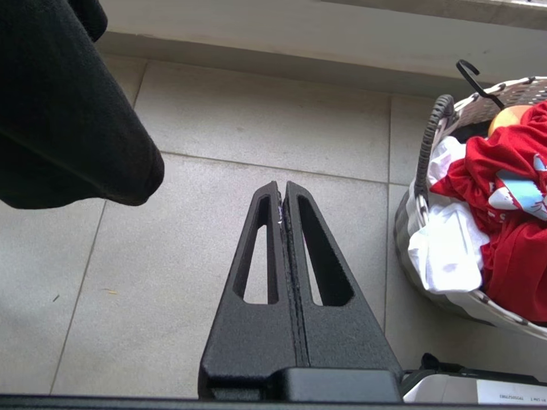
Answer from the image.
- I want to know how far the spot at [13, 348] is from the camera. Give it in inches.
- 25.5 in
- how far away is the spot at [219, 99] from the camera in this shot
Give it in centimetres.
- 85.0 cm
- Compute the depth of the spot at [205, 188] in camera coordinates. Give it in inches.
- 30.8 in
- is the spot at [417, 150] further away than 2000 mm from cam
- No
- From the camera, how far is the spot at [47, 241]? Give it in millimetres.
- 713 mm
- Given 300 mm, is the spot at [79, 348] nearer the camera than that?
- No
